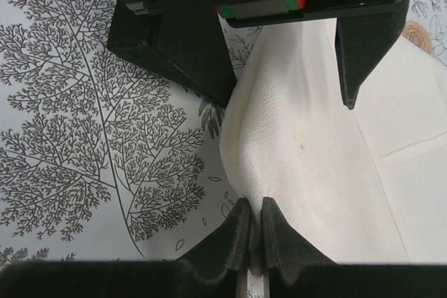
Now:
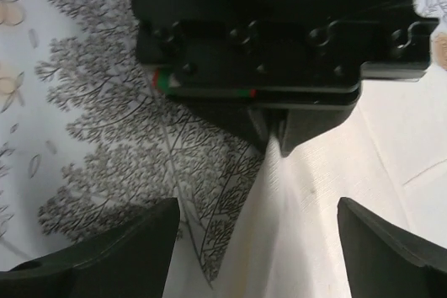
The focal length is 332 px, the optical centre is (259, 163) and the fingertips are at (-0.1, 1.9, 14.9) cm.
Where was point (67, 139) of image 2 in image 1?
[8, 108]
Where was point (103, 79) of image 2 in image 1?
[44, 59]
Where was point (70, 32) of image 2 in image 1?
[16, 20]
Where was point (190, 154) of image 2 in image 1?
[123, 126]
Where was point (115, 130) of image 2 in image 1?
[52, 103]
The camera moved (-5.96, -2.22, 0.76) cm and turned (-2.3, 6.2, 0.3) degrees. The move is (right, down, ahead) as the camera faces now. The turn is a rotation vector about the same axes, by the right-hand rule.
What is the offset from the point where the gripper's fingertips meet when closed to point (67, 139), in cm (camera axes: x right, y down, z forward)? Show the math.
In image 1: (8, 108)
Lens distortion: small
Corrected for the turn = (8, 108) rotated by (2.3, -6.2, -0.3) degrees = (-57, 90)
Parallax in x = -57 - 67 = -124 px
Pixels from centre = -57 - 259 = -316 px
Depth = (focal length * move right - pixels from centre * move ahead) / parallax = (332 * (-5.96) - (-316) * 0.76) / (-124) = (-1978.72 - (-240.16)) / (-124) = -1738.56 / (-124) = 14.0 cm
Right of the camera = (x - centre x) * depth / focal length = (67 - 259) * 14.0 / 332 = -8.1 cm
Down from the camera = (y - centre y) * depth / focal length = (139 - 163) * 14.0 / 332 = -1.0 cm
From the fingertips = (right, down, depth) - fingertips = (-8.1, -1.0, 14.0) - (-0.1, 1.9, 14.9) = (-8.0, -2.9, -0.9) cm
Between the fingers? no
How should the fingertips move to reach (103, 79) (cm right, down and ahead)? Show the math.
In image 1: (44, 59)
Lens distortion: small
Corrected for the turn = (44, 59) rotated by (2.3, -6.2, -0.3) degrees = (-15, 36)
Parallax in x = -15 - 103 = -118 px
Pixels from centre = -15 - 259 = -274 px
Depth = (focal length * move right - pixels from centre * move ahead) / parallax = (332 * (-5.96) - (-274) * 0.76) / (-118) = (-1978.72 - (-208.24)) / (-118) = -1770.48 / (-118) = 15.0 cm
Right of the camera = (x - centre x) * depth / focal length = (103 - 259) * 15.0 / 332 = -7.0 cm
Down from the camera = (y - centre y) * depth / focal length = (79 - 163) * 15.0 / 332 = -3.8 cm
From the fingertips = (right, down, depth) - fingertips = (-7.0, -3.8, 15.0) - (-0.1, 1.9, 14.9) = (-6.9, -5.7, 0.1) cm
Between the fingers? no
